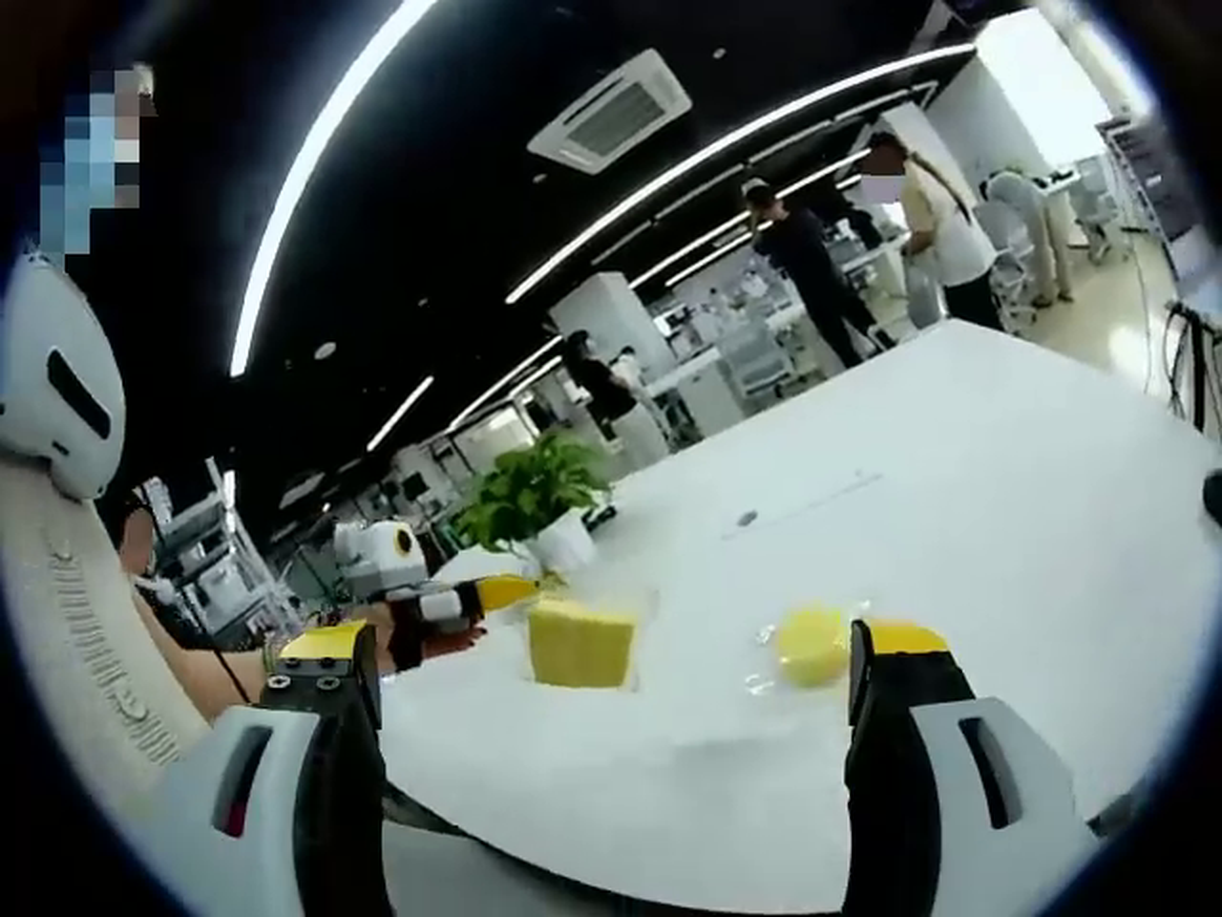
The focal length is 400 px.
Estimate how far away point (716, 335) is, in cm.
553.8
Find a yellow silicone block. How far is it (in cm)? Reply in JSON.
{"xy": [579, 644], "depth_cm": 29.6}
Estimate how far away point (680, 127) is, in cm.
277.7
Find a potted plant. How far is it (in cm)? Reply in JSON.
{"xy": [531, 497], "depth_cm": 81.2}
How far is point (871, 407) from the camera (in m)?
0.735
